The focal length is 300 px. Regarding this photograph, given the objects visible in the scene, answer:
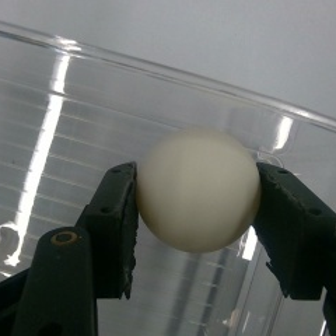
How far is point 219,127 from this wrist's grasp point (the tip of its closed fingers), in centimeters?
5.3

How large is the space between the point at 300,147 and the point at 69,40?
13.0 cm

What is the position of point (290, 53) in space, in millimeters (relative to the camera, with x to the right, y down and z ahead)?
(62, -58, 154)

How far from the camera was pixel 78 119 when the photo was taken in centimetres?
15.3

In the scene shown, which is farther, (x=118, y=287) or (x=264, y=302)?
(x=264, y=302)

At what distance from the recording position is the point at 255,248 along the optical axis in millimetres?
158

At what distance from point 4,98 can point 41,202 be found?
0.181 ft

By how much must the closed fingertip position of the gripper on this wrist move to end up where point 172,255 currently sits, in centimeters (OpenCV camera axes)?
(-0.8, 3.8, 4.4)

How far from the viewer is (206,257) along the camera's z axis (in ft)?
0.517

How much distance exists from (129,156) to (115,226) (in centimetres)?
9.0

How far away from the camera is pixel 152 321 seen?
0.159 metres

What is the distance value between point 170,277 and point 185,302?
16 millimetres

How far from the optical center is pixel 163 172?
7.8 centimetres

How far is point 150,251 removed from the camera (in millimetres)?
157

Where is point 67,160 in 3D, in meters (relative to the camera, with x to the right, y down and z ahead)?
(-0.051, -0.004, 0.154)

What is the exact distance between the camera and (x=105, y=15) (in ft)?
0.497

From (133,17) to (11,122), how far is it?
8.1 centimetres

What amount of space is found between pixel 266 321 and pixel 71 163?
0.132 meters

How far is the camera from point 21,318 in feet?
0.149

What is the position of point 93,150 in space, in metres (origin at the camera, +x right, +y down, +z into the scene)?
(-0.038, -0.009, 0.154)

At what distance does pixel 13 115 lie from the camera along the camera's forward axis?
0.152 m

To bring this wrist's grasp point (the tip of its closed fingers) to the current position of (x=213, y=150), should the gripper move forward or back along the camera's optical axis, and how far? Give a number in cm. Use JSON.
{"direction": "back", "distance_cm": 3.6}

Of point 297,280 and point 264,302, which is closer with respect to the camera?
point 297,280

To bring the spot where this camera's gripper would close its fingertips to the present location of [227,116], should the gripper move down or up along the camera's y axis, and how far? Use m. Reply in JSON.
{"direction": "up", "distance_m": 0.034}

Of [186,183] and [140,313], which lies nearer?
[186,183]
